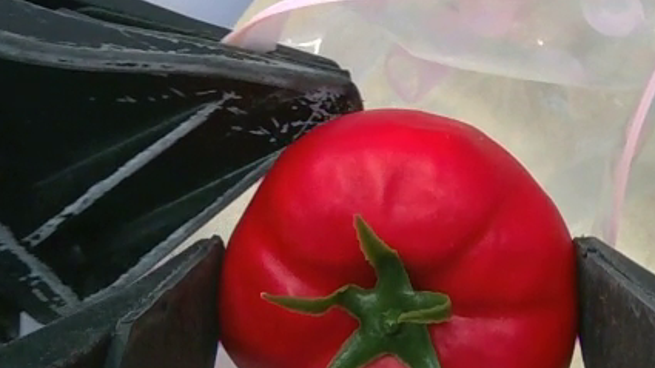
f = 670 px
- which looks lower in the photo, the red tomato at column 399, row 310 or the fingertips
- the red tomato at column 399, row 310
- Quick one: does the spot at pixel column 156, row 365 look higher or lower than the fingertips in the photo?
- lower
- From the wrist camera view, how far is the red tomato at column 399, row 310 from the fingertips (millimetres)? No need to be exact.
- approx. 29 millimeters
